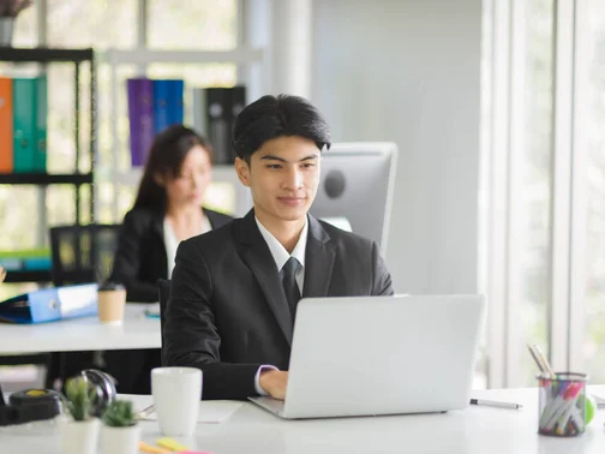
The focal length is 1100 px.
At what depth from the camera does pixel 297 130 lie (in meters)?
2.27

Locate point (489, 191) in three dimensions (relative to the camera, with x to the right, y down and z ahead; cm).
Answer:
(79, -15, 467)

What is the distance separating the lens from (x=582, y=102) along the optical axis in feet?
12.5

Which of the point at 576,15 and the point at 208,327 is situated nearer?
the point at 208,327

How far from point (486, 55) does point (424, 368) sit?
303 centimetres

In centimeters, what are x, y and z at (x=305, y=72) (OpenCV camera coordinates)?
(1, -76, 539)

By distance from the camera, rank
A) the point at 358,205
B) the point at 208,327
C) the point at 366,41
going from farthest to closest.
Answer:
the point at 366,41 → the point at 358,205 → the point at 208,327

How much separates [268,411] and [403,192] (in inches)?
123

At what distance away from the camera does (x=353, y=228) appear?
2.86 meters

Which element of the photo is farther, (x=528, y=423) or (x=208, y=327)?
(x=208, y=327)

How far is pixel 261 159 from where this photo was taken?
2.30 meters

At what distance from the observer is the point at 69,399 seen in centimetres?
171

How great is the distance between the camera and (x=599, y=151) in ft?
12.3

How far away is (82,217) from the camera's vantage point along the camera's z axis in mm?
5213

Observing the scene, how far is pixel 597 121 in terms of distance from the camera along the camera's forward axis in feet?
12.4

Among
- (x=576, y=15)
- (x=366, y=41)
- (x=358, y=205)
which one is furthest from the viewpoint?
(x=366, y=41)

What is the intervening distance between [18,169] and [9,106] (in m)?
0.28

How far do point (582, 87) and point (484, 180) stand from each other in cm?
103

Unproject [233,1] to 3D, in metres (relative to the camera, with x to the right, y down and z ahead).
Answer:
(-0.36, -1.18, 5.74)

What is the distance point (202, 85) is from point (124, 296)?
2.29 m

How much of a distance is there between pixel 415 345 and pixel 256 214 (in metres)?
0.63

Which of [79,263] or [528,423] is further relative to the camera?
[79,263]

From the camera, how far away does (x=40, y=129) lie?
4.67m
